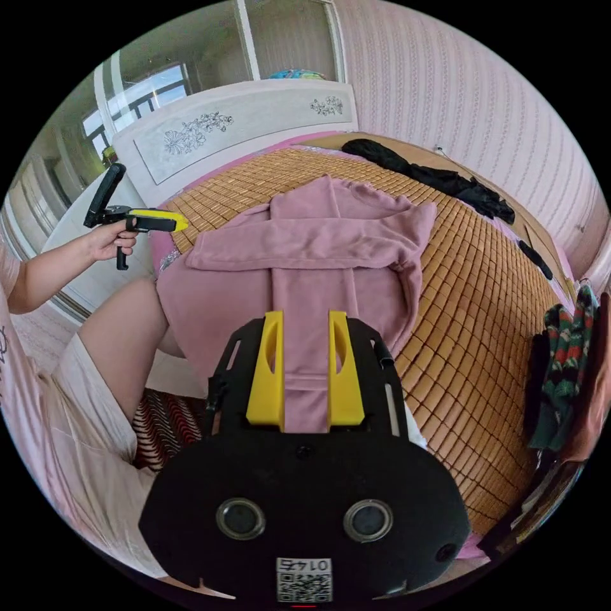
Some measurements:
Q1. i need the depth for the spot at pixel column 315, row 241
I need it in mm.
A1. 353 millimetres

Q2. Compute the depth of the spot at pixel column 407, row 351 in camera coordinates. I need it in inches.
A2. 10.0 inches

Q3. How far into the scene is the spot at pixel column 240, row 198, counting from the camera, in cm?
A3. 51.3 centimetres

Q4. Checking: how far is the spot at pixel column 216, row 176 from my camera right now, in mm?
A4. 706 millimetres

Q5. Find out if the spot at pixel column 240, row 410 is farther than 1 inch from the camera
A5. yep

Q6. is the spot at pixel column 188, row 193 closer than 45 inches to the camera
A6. yep

